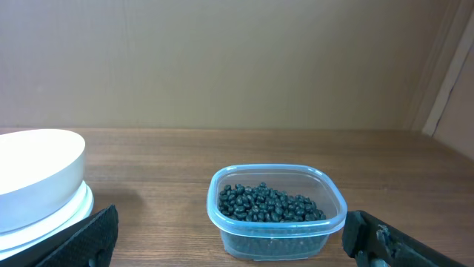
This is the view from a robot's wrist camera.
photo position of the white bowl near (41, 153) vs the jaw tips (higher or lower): higher
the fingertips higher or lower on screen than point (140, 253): higher
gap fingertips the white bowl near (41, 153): 0.40 meters
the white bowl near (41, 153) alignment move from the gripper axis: left: 0.30 meters, down: 0.11 meters
